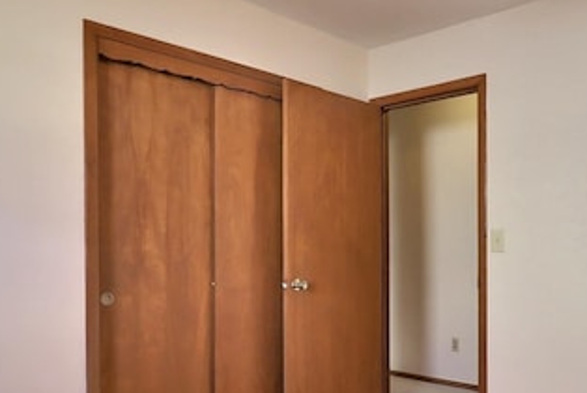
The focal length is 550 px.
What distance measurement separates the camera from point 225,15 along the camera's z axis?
3065 millimetres

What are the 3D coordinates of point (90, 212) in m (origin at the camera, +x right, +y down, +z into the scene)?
(-0.82, 0.09, 2.54)

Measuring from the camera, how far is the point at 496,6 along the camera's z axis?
2919 millimetres

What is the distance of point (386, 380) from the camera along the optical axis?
3.53m

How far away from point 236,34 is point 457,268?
2.48m

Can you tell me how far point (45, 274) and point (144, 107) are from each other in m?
0.87

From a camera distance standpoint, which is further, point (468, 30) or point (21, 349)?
point (468, 30)

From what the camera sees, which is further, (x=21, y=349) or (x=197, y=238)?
(x=197, y=238)

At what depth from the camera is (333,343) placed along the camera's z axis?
3155 millimetres

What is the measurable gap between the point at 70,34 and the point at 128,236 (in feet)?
2.83

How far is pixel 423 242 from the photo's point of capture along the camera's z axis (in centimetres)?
463

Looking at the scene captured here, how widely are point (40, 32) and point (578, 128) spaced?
241 centimetres

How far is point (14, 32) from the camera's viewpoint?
2459 mm

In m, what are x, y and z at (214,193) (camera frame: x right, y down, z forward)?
(-0.38, 0.00, 2.96)

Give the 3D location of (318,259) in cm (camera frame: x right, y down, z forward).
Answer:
(16, 36, 313)

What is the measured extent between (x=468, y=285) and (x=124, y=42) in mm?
2945

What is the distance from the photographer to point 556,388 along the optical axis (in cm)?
252

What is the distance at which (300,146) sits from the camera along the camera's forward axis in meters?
3.10

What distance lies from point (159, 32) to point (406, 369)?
3328mm

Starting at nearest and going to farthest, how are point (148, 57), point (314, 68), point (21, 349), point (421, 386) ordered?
point (21, 349) → point (148, 57) → point (314, 68) → point (421, 386)

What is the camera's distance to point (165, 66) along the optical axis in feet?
9.35

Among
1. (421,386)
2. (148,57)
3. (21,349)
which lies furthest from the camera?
(421,386)

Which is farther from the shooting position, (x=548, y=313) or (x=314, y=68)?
(x=314, y=68)
